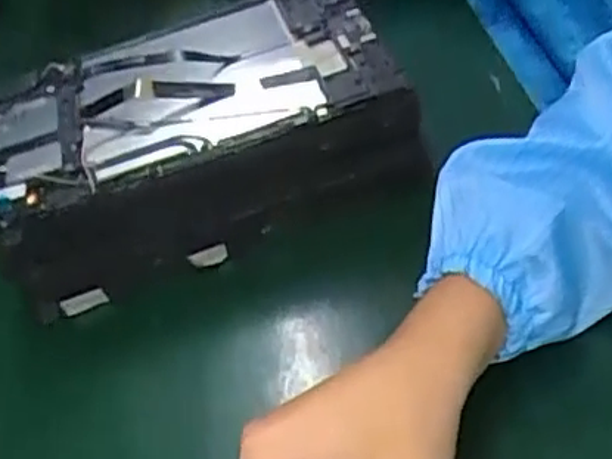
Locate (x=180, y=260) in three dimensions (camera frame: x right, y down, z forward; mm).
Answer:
(-72, 18, 486)

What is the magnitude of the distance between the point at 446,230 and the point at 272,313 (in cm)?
17.6

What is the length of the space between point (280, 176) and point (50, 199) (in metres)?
0.12

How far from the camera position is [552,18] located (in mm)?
744

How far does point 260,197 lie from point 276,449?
0.18 metres

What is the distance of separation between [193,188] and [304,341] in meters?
0.10

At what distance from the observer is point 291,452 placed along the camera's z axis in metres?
0.32

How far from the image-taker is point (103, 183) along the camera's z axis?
443 mm

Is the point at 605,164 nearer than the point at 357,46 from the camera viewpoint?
Yes

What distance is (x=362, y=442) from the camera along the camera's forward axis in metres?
0.32

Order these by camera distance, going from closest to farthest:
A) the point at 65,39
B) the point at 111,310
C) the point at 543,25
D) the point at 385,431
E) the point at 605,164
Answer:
the point at 385,431
the point at 605,164
the point at 111,310
the point at 543,25
the point at 65,39

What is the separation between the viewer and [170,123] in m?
0.48

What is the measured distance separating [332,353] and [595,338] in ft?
0.43

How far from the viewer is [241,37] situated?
56.2 cm

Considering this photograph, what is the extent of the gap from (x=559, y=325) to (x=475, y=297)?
5.2 centimetres

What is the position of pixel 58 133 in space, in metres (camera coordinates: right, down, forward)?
(-0.142, -0.055, 0.486)

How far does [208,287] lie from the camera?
0.50 m

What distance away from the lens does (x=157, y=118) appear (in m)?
0.48

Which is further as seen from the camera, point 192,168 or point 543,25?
point 543,25

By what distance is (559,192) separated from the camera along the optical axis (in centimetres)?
38.4

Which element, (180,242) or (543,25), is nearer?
(180,242)

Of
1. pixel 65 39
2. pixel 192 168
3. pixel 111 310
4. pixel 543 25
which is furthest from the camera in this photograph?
pixel 65 39

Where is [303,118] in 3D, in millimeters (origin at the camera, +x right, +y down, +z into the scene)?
(-2, -58, 447)
